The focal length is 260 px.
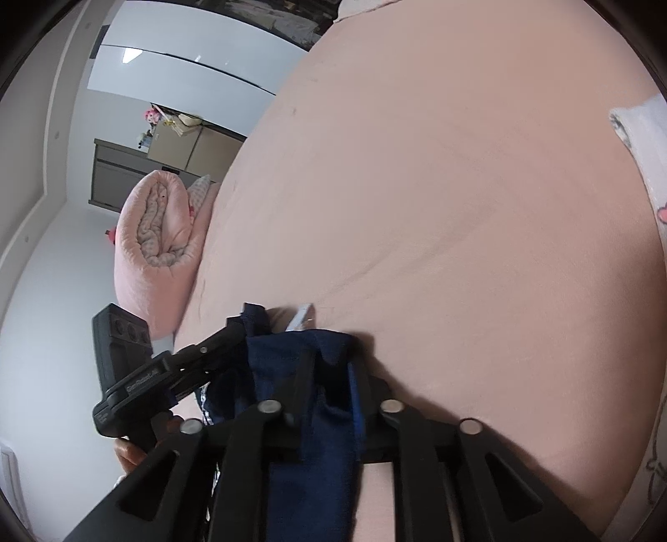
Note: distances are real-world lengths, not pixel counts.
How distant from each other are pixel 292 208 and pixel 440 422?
20.9 cm

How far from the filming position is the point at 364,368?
0.318 feet

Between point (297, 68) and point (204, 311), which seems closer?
point (204, 311)

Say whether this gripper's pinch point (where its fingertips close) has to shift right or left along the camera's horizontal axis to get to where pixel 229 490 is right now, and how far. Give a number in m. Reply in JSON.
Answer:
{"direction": "left", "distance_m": 0.025}

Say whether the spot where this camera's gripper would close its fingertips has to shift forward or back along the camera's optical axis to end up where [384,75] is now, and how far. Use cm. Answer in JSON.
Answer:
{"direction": "forward", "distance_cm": 3.1}

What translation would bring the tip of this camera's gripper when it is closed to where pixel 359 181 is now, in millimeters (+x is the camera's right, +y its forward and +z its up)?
(14, 15, 99)

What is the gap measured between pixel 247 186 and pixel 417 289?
49.7 centimetres

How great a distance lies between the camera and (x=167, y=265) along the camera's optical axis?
80.3 cm

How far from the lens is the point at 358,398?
0.08m

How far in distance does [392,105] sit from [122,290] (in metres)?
1.13

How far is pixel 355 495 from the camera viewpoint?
8.2cm

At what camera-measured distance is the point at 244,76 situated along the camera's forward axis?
4.018 ft

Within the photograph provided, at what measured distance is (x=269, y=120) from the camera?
2.091 ft

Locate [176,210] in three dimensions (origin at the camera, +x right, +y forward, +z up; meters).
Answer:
(-0.696, 0.916, 0.322)

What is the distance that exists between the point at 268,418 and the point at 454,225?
0.09m

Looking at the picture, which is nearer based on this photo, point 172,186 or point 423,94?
point 423,94

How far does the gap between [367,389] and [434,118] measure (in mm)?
132

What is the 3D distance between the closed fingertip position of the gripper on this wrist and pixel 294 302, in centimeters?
5.5

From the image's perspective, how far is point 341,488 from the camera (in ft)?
0.28

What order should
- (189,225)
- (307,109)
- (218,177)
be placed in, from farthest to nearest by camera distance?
(218,177), (189,225), (307,109)

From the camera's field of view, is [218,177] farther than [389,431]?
Yes

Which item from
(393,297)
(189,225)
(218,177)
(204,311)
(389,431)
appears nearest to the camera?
(389,431)

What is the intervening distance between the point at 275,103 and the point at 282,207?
733mm

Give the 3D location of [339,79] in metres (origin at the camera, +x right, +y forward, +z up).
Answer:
(0.005, 0.250, 0.266)

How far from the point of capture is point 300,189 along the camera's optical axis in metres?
0.22

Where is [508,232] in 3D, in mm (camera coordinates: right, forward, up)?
(55, 66, 16)

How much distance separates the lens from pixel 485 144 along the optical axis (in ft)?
0.25
